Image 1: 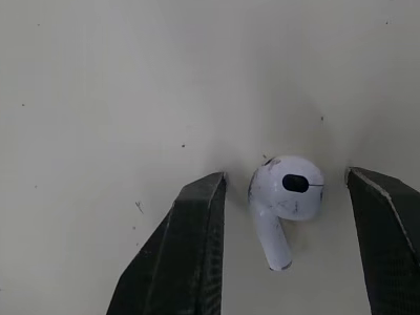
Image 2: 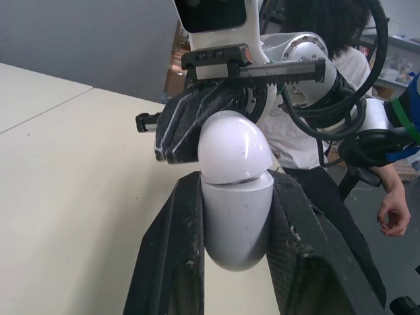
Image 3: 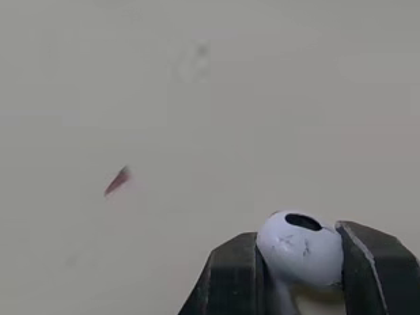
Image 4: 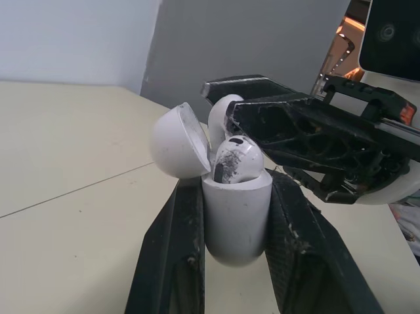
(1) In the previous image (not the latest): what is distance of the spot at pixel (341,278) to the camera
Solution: 0.088 metres
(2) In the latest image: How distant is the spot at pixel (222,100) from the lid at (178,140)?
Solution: 0.028 metres
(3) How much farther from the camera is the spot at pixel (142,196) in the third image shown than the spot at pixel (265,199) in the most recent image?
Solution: 0.050 metres
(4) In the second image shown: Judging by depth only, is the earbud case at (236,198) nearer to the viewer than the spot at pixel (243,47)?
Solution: yes
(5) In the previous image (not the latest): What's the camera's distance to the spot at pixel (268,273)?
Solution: 0.091 metres
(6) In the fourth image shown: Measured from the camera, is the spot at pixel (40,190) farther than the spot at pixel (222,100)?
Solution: yes
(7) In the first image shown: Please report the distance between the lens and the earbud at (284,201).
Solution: 0.098 metres
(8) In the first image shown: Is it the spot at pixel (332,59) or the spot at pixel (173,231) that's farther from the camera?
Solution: the spot at pixel (332,59)
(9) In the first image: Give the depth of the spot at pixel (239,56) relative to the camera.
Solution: 0.096 metres
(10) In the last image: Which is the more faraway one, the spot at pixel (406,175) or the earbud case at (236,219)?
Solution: the spot at pixel (406,175)
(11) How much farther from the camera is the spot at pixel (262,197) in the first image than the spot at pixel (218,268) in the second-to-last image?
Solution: 0.023 metres
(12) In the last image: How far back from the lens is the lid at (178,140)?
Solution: 0.071 metres
